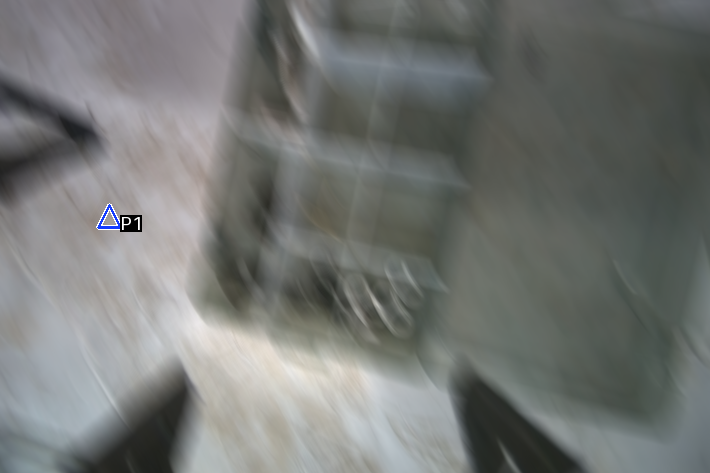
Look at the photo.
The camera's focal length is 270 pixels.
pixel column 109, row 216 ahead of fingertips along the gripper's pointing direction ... 21.4 cm
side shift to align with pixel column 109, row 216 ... left by 23.4 cm
